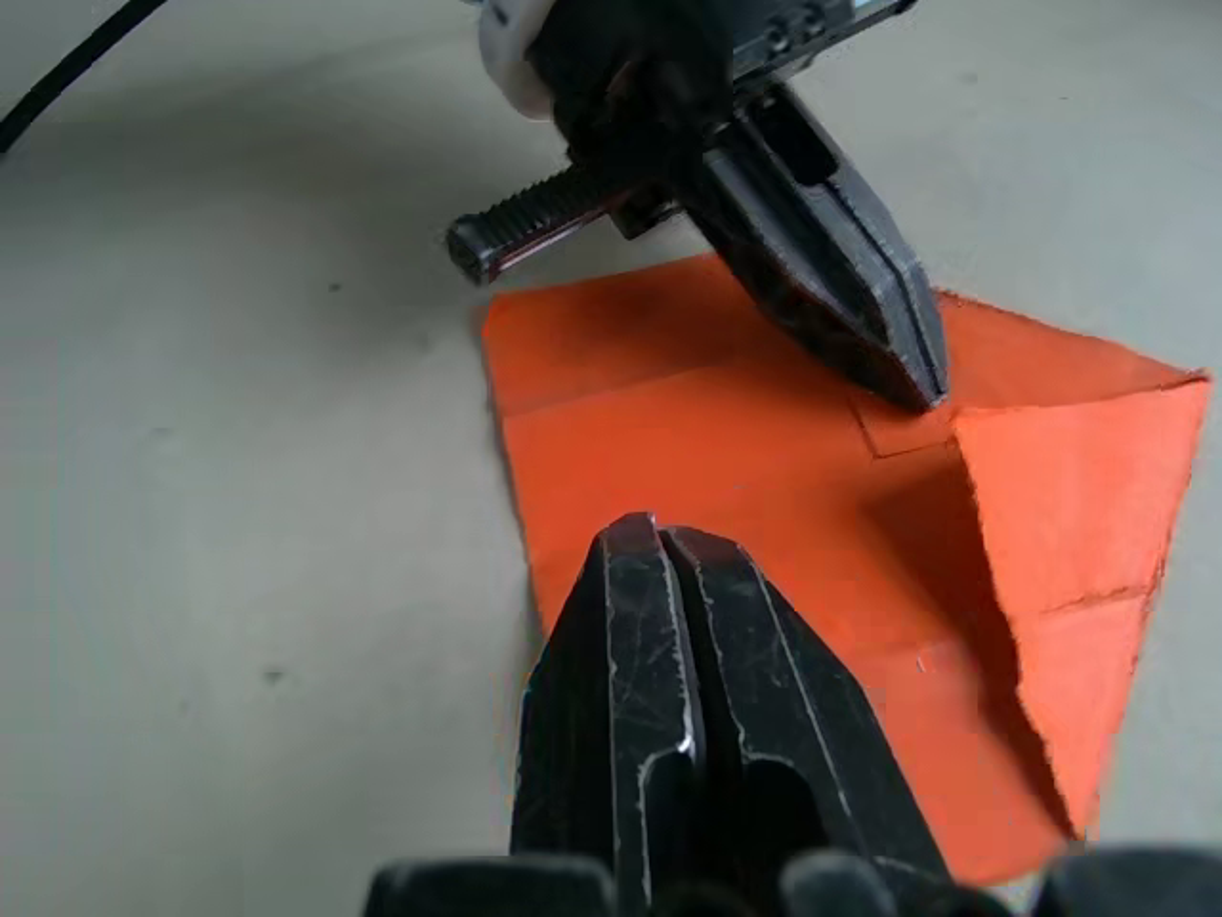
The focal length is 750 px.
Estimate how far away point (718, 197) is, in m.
0.151
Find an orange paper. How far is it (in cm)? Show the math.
Position in the image: (974, 545)
Opposite edges: (511, 465), (1141, 637)
Size in pixels = √((1141 - 511)² + (637 - 465)²) = 653 px
Physical size ≈ 12.6 cm
Distance = focal length × physical size / size in pixels = 750 × 12.6 / 653 = 14.5 cm
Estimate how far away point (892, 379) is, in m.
0.160
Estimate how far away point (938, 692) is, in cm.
12.8
